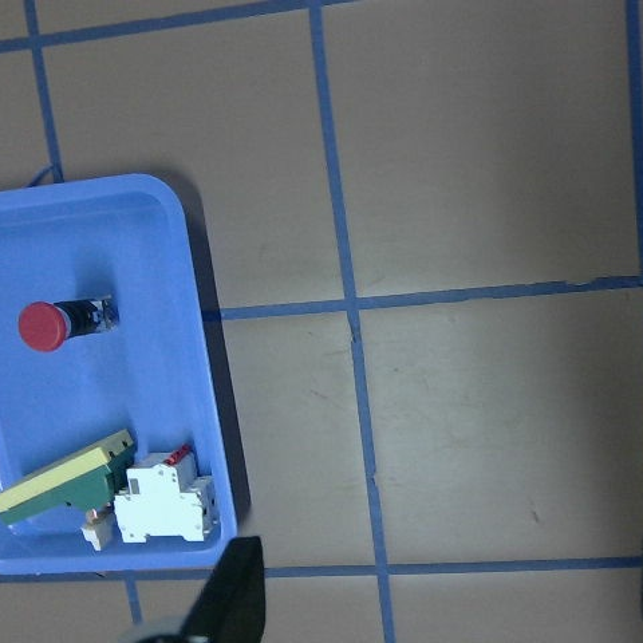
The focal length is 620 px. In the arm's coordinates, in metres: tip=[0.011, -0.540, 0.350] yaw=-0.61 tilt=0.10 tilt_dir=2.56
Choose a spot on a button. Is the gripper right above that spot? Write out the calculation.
Button: pixel (59, 323)
Where the gripper would land: (463, 342)
Error right in the picture ≈ -0.300 m
Error up in the picture ≈ 0.026 m
Picture right, in the arm's axes = (cos(yaw), sin(yaw)) = (cos(-0.61), sin(-0.61)) = (0.820, -0.573)
Picture up, in the arm's axes = (-sin(yaw), cos(yaw)) = (0.573, 0.820)
Move = error right · picture right + error up · picture up = -0.300 · (0.820, -0.573) + 0.026 · (0.573, 0.820) = (-0.231, 0.193) m
Goal = tip + move = (0.011, -0.540) + (-0.231, 0.193) = (-0.220, -0.347) m
Distance to move = √((-0.231)² + 0.193²) = 0.301 m
Lined up (within 0.02 m)? 0.301 ≥ 0.02, so no
